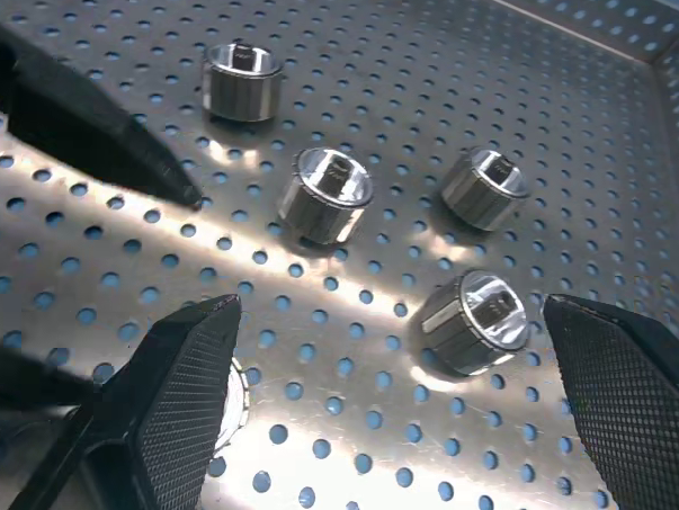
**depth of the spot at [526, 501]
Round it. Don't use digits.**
seventeen centimetres

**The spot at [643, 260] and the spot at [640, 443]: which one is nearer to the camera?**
the spot at [640, 443]

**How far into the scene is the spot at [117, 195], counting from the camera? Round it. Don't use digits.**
nineteen centimetres

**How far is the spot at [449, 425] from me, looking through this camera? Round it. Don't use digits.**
eighteen centimetres

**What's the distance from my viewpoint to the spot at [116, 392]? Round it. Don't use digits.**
six centimetres

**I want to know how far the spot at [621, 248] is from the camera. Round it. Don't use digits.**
twenty-six centimetres

